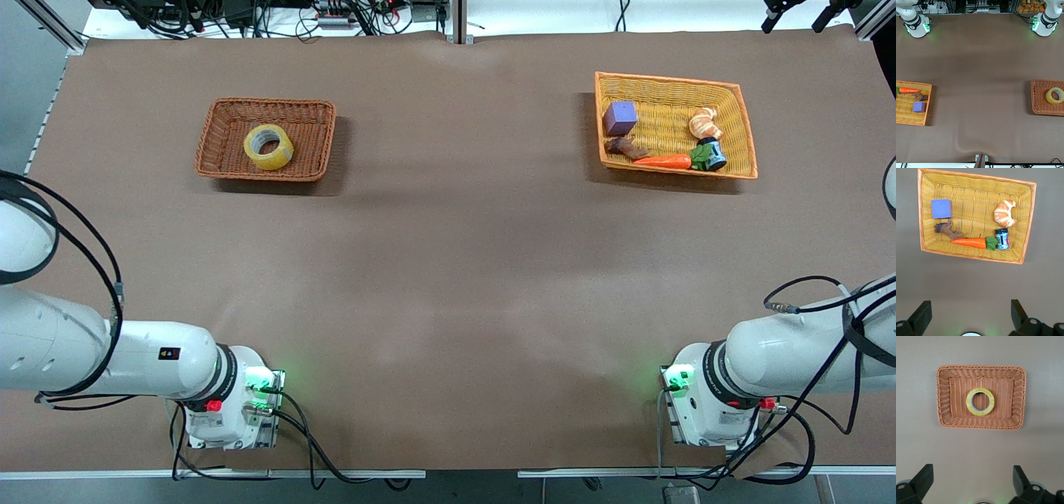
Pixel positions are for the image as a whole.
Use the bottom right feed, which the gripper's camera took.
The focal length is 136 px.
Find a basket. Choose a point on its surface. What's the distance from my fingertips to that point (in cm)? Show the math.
Where the fingertips would meet: pixel (973, 472), depth: about 16.4 cm
Basket: pixel (940, 395), depth: about 54.3 cm
Forward = object depth - fingertip depth = 54.3 - 16.4 = 37.9 cm
Right of the fingertips: about -15.6 cm
Down from the fingertips: about -16.6 cm
Total distance = sqrt(forward^2 + right^2 + down^2) = sqrt(37.9^2 + (-15.6)^2 + (-16.6)^2) = 44.2 cm
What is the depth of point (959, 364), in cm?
56.6
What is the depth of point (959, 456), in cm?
64.6
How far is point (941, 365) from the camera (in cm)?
51.6
